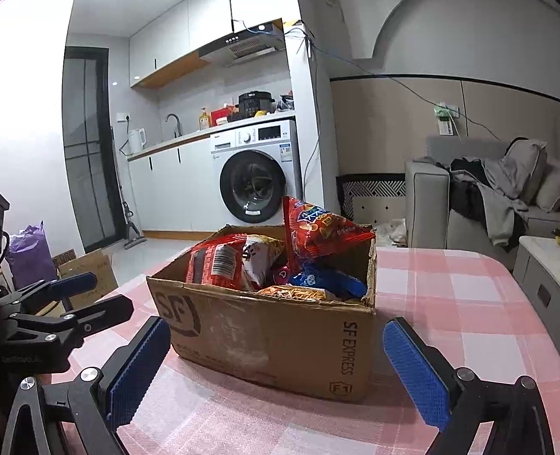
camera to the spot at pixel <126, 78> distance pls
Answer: approximately 2163 millimetres
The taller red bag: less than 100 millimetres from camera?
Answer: no
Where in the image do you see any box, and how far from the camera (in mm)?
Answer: <265, 336>, 179 millimetres
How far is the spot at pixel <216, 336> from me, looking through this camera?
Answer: approximately 203 millimetres
